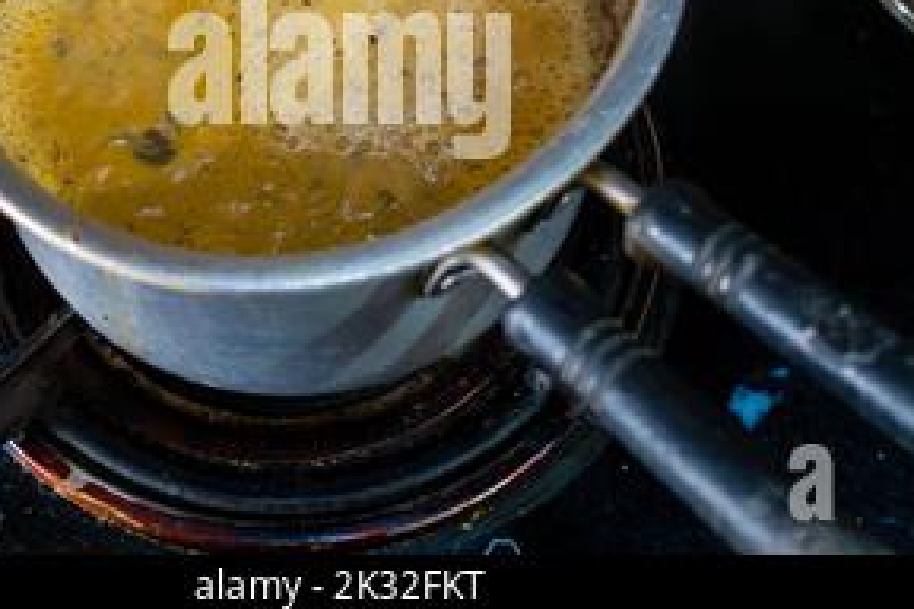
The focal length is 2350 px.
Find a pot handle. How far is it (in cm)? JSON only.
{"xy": [649, 410], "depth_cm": 41.1}
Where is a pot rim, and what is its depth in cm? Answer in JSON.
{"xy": [347, 258], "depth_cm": 42.5}
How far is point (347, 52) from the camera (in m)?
0.519
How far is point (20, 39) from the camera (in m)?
0.520
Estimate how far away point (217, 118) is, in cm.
51.1
